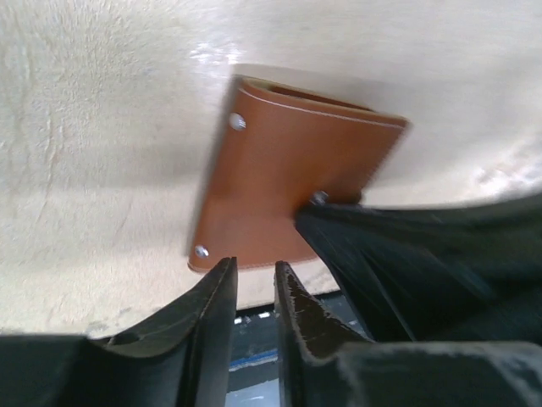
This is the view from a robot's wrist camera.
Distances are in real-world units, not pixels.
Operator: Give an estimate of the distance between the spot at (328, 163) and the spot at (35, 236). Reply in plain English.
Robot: Approximately 0.132 m.
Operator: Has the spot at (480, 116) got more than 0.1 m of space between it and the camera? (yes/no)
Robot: Yes.
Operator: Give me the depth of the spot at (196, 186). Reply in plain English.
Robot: Approximately 0.170 m.
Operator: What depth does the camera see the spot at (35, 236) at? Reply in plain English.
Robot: The spot at (35, 236) sits about 0.156 m away.
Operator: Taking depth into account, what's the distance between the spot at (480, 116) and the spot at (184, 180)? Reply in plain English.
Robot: Best guess: 0.173 m.
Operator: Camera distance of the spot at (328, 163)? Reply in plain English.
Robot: That's 0.167 m.
